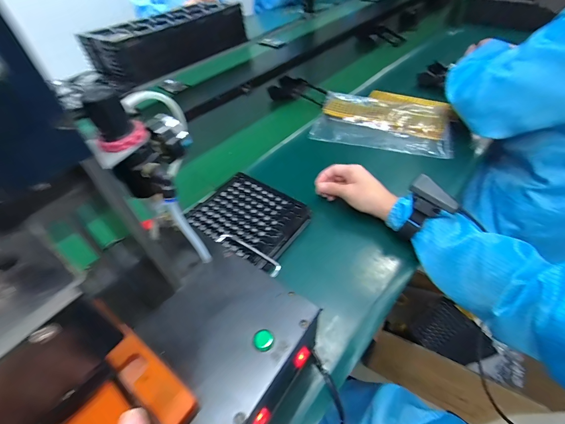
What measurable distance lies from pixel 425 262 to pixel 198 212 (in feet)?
1.161

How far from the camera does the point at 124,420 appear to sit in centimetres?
16.2

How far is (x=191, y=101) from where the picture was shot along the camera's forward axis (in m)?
1.186

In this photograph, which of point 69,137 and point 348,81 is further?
point 348,81

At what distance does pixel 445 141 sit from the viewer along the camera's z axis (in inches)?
23.34

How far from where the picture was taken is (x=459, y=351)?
2.715ft

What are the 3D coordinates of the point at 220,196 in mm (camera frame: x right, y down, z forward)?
(-106, -26, 491)

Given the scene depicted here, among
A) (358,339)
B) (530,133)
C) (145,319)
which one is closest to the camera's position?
(145,319)

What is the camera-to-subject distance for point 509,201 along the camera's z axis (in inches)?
25.90

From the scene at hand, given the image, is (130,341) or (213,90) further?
(213,90)

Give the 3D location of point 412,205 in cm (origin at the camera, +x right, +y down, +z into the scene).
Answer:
(18.6, -1.0, 40.7)

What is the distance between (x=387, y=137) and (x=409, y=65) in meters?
0.421

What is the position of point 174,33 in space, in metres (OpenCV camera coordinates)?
(-0.384, -0.637, 1.016)

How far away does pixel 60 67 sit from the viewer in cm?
211.2

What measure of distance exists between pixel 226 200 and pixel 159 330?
0.257 m

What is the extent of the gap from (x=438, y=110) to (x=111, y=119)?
697mm

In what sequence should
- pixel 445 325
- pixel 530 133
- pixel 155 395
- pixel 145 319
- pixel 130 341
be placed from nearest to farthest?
pixel 155 395 → pixel 130 341 → pixel 145 319 → pixel 530 133 → pixel 445 325

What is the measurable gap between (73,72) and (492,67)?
2646 millimetres

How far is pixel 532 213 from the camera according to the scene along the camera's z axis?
64.2cm

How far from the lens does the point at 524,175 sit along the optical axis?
633mm

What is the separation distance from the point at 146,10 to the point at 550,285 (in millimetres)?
1767

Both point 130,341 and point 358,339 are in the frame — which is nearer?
point 130,341

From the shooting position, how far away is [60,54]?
81.27 inches
